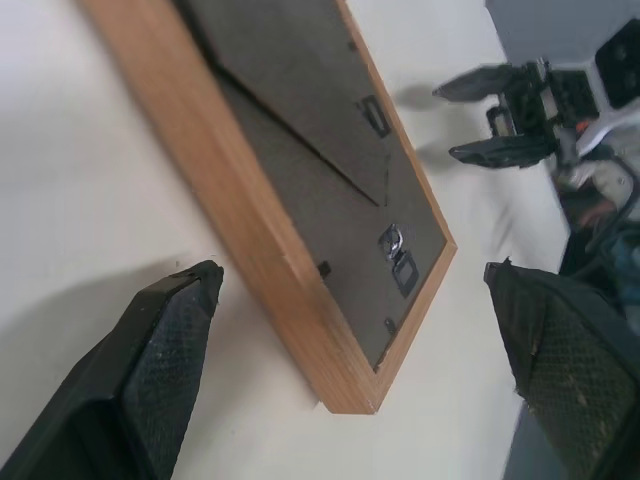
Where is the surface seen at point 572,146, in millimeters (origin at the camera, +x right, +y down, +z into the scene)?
(169, -64, 262)

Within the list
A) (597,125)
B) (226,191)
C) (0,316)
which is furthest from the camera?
(597,125)

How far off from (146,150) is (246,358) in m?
0.07

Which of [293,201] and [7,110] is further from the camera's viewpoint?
[293,201]

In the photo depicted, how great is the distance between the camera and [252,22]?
0.12m

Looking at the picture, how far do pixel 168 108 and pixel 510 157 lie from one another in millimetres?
226

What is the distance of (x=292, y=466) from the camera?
12.3cm

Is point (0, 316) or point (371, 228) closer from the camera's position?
point (0, 316)

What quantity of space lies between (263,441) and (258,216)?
6.7 centimetres

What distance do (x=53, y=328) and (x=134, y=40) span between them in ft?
0.25

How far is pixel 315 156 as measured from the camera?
0.440ft

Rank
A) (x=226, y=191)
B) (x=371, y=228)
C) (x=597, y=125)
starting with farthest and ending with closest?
(x=597, y=125)
(x=371, y=228)
(x=226, y=191)

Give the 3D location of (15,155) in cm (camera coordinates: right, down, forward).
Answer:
(-6.9, -1.9, 8.8)

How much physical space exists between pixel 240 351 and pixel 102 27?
0.330ft

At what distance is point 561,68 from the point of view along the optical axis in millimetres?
260

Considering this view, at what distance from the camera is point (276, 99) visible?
0.399 ft

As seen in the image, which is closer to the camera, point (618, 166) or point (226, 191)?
point (226, 191)

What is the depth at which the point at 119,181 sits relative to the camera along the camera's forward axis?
104 mm

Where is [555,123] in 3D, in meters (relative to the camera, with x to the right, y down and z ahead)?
(0.158, -0.080, 0.262)

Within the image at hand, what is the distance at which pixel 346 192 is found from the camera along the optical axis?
144mm

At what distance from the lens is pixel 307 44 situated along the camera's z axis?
146mm

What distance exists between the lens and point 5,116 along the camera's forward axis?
88 millimetres

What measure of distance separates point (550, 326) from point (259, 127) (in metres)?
0.09
